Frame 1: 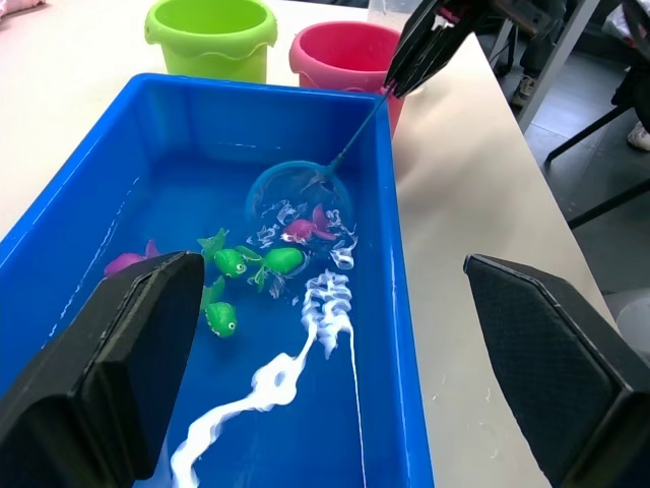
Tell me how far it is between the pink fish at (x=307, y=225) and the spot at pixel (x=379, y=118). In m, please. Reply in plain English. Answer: About 0.083m, straight-line.
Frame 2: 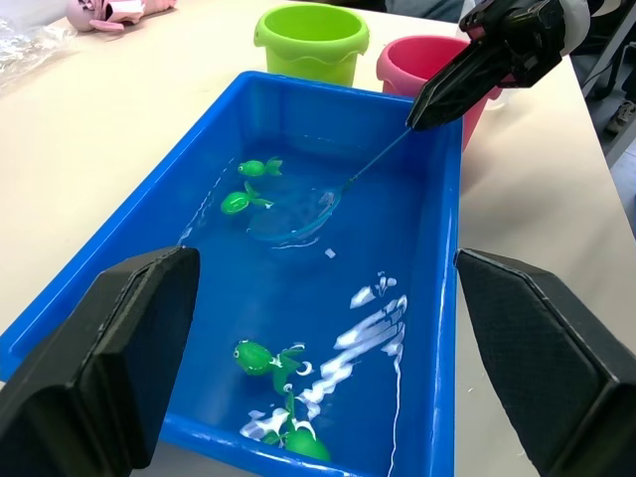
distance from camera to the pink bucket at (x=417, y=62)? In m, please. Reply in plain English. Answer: Roughly 0.366m.
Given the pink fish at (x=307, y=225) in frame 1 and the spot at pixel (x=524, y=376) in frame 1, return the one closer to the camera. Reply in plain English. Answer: It's the spot at pixel (x=524, y=376) in frame 1.
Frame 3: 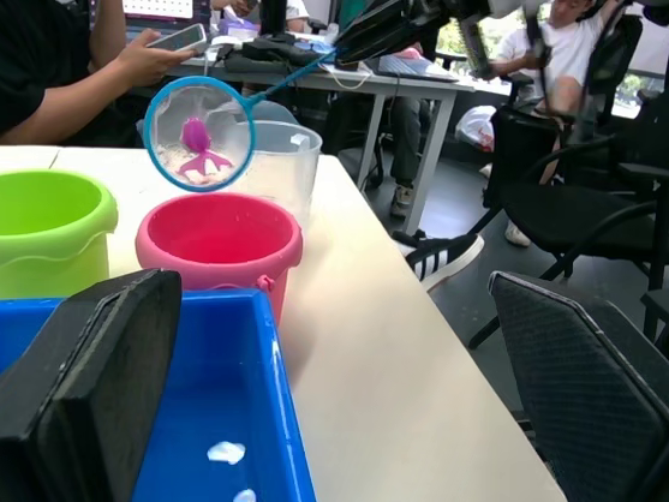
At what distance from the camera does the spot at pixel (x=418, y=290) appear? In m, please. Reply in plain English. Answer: Looks like 0.443m.
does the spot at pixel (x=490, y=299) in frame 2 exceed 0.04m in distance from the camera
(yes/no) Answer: Yes.
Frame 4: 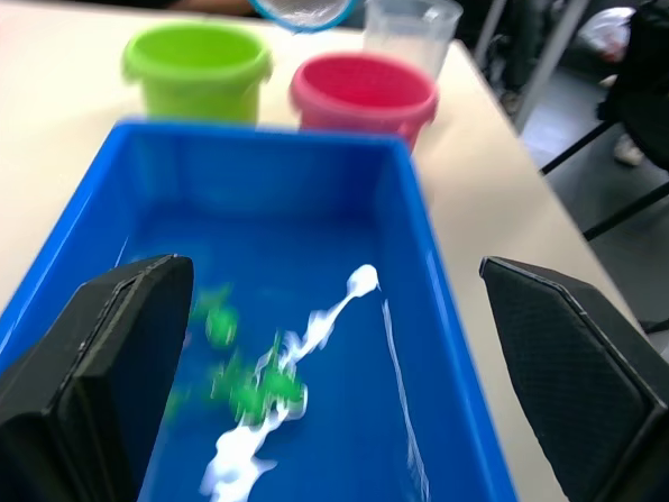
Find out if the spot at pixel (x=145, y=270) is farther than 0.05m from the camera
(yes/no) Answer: Yes.
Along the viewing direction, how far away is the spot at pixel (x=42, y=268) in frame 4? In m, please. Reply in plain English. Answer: I'd estimate 0.183m.
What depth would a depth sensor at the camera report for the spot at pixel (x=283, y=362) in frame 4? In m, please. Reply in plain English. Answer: I'd say 0.224m.
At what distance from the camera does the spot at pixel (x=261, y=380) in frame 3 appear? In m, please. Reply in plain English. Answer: 0.232m.
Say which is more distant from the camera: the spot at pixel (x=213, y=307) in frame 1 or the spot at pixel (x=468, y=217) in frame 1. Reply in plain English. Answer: I think the spot at pixel (x=468, y=217) in frame 1.
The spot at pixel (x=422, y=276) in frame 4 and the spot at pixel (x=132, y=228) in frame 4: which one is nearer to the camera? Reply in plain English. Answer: Should be the spot at pixel (x=422, y=276) in frame 4.
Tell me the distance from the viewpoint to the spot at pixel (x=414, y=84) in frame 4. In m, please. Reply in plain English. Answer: That's 0.348m.
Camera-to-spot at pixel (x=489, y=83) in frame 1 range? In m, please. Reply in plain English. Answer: 0.497m, roughly.
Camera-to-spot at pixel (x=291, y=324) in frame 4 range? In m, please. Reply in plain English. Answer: Maybe 0.243m.
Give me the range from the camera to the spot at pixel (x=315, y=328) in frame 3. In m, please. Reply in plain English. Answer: Close to 0.377m.
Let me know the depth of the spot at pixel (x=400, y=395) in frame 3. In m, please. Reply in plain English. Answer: It's about 0.327m away.
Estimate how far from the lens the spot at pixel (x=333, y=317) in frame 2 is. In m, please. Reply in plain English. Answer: Depth: 0.238m.
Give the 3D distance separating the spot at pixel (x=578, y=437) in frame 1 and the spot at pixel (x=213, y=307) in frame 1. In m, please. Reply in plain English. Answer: It comes to 0.177m.
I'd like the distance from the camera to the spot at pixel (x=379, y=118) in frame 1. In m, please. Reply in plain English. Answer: Roughly 0.258m.
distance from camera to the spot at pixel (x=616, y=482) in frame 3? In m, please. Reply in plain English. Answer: About 0.064m.
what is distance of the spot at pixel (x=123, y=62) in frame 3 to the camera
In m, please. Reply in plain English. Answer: 0.881m.
